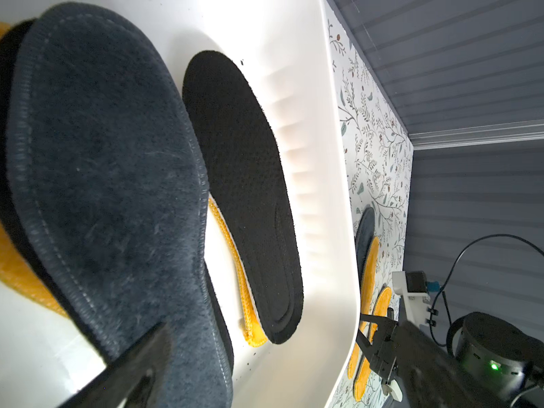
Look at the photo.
**the depth at the surface at column 210, row 252? (in meters) Answer in JSON.**
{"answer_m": 0.185}

**Of the two, the surface at column 149, row 265 and the surface at column 491, row 357, which one is farther back? Answer in JSON.**
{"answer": "surface at column 491, row 357"}

**From the surface at column 149, row 265, how far is the surface at column 90, row 121? (in meters) Answer in JSON.**
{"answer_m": 0.071}

**distance camera the surface at column 523, row 165
(in meters) Answer in JSON.**
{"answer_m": 0.564}

**How far away does the surface at column 57, row 131 sit from the point where this was shot? (in meters) Answer in JSON.**
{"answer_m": 0.102}

**Please compute the straight-line distance between the surface at column 210, row 252 and the surface at column 57, row 131. (in meters) Answer in JSON.**
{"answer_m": 0.114}

**What's the range from the camera to the surface at column 121, row 358? (in meters) Answer in JSON.**
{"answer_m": 0.075}

**Estimate depth: the surface at column 90, row 121. (in meters) Answer in JSON.**
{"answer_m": 0.110}

